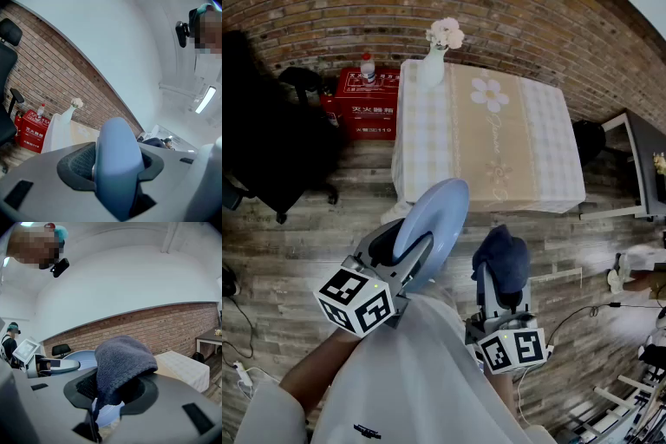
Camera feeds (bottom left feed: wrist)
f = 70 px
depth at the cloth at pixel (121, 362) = 69 millimeters
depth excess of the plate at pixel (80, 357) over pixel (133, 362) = 142 millimeters
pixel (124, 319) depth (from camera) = 1058 millimeters
